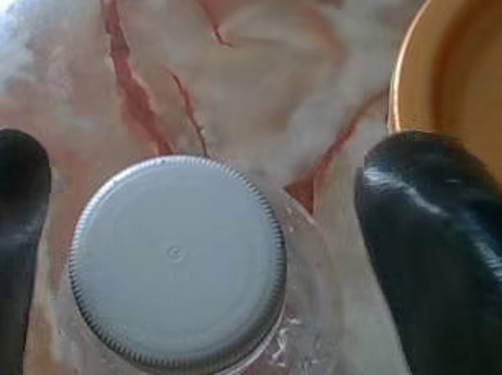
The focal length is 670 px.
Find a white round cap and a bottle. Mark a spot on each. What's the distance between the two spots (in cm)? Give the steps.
White round cap: pixel (177, 251), depth ~ 8.6 cm
Bottle: pixel (199, 297), depth ~ 8.3 cm
Offset in the image plane ~ 0.6 cm
Depth offset = 8.6 - 8.3 = 0.3 cm
Distance = sqrt(offset in the image plane**2 + depth offset**2) = sqrt(0.6**2 + 0.3**2) = 0.7 cm
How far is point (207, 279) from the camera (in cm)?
8.4
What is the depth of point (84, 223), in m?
0.088
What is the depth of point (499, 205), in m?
0.077
